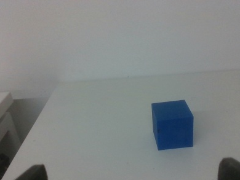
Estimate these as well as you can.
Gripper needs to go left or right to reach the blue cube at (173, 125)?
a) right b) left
a)
